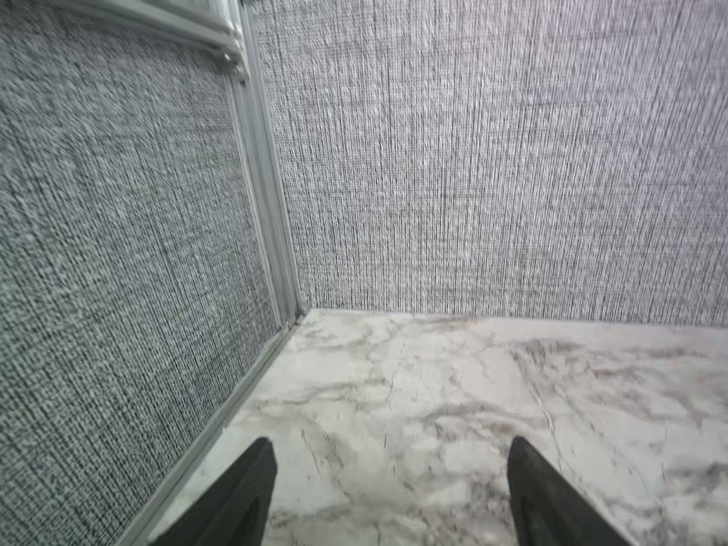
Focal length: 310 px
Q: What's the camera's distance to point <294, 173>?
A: The distance from the camera to point <294, 173> is 0.521 metres.
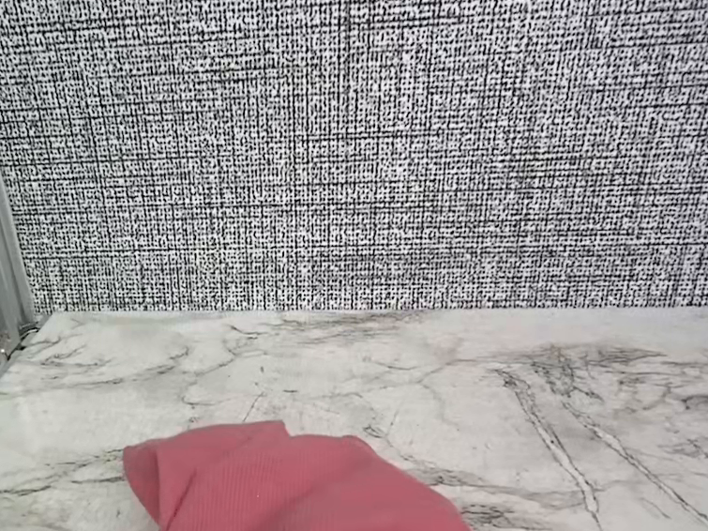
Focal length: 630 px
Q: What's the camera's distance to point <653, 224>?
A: The distance from the camera to point <653, 224> is 0.521 metres.
